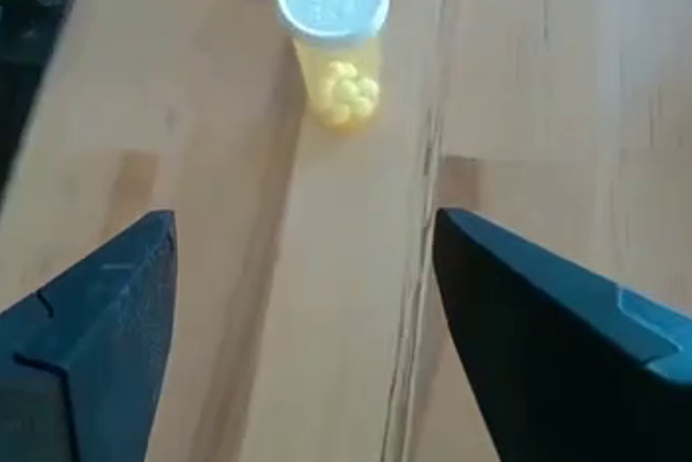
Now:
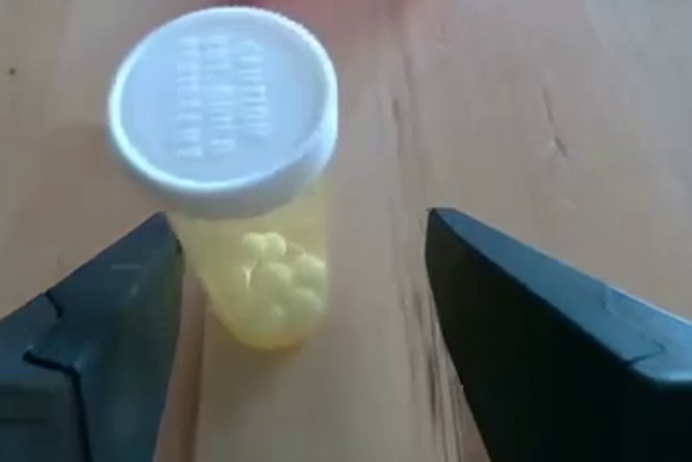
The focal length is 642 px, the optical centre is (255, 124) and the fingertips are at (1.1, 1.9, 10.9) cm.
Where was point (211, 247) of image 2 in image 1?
[312, 66]
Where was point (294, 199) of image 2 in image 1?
[362, 49]
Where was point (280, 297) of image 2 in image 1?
[349, 100]
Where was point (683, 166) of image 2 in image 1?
[621, 57]
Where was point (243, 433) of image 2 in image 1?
[316, 173]
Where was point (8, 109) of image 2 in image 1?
out of view
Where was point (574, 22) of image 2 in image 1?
out of view
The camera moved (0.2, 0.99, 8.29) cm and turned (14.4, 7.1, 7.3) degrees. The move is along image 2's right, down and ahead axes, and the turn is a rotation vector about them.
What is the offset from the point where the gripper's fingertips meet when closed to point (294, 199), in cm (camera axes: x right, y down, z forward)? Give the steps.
In image 1: (362, 49)
Lens distortion: small
With the camera's turn undone = (362, 49) rotated by (-14.4, -7.1, -7.3) degrees = (281, 203)
Disparity in x = 281 - 294 = -13 px
Pixels from centre = 281 - 255 = 26 px
Depth = (focal length * move right - pixels from centre * move ahead) / disparity = (642 * 0.2 - 26 * 8.29) / (-13) = (128.4 - 215.54) / (-13) = -87.14 / (-13) = 6.7 cm
Right of the camera = (x - centre x) * depth / focal length = (294 - 255) * 6.7 / 642 = 0.4 cm
Down from the camera = (y - centre y) * depth / focal length = (199 - 124) * 6.7 / 642 = 0.8 cm
From the fingertips = (right, down, depth) - fingertips = (0.4, 0.8, 6.7) - (1.1, 1.9, 10.9) = (-0.7, -1.1, -4.2) cm
Between the fingers? no
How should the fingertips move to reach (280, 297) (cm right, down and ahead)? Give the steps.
In image 1: (349, 100)
Lens distortion: small
With the camera's turn undone = (349, 100) rotated by (-14.4, -7.1, -7.3) degrees = (276, 256)
Disparity in y = 256 - 297 = -41 px
Pixels from centre = 256 - 124 = 132 px
Depth = (focal length * move down - pixels from centre * move ahead) / disparity = (642 * 0.99 - 132 * 8.29) / (-41) = (635.58 - 1094.28) / (-41) = -458.7 / (-41) = 11.2 cm
Right of the camera = (x - centre x) * depth / focal length = (280 - 255) * 11.2 / 642 = 0.4 cm
Down from the camera = (y - centre y) * depth / focal length = (297 - 124) * 11.2 / 642 = 3.0 cm
From the fingertips = (right, down, depth) - fingertips = (0.4, 3.0, 11.2) - (1.1, 1.9, 10.9) = (-0.7, 1.1, 0.3) cm
Between the fingers? maybe
